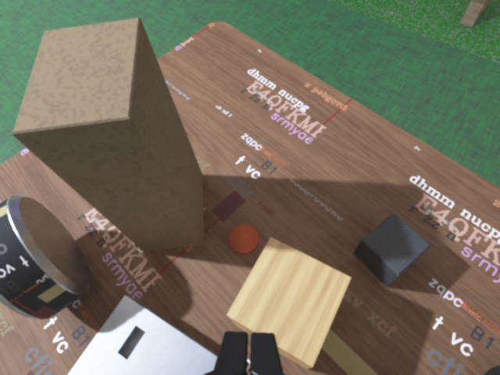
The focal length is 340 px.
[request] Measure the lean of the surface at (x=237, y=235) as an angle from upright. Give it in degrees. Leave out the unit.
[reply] 90
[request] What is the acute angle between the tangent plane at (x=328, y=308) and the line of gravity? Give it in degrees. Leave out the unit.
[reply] 90
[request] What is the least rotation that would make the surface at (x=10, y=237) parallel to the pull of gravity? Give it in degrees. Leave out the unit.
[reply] 77
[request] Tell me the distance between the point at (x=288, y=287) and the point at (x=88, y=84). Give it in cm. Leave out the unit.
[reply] 15.2
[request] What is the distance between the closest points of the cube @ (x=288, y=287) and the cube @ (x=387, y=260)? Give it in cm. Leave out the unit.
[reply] 3.1
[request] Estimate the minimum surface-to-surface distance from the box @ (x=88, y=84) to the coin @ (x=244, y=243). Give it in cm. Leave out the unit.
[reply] 2.0
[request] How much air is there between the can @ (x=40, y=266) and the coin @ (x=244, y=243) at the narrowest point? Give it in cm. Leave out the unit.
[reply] 10.7
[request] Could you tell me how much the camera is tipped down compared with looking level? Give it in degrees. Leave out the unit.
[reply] 61
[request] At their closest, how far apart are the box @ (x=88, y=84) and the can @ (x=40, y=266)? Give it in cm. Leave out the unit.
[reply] 4.0
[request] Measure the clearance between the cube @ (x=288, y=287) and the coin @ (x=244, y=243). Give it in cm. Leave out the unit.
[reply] 1.7
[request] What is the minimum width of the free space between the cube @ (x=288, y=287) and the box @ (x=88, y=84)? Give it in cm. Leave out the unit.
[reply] 5.6
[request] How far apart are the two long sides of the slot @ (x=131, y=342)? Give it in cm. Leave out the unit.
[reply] 0.9
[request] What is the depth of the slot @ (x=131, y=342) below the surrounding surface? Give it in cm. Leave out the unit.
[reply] 0.9
